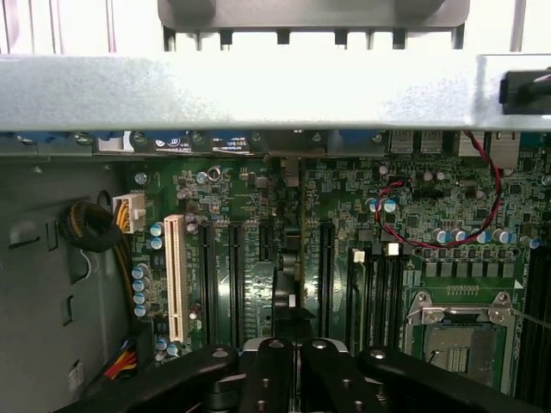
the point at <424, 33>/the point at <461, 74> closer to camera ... The point at <461, 74>.
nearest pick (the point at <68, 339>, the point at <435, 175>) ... The point at <68, 339>.
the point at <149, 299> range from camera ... 23.9 cm.
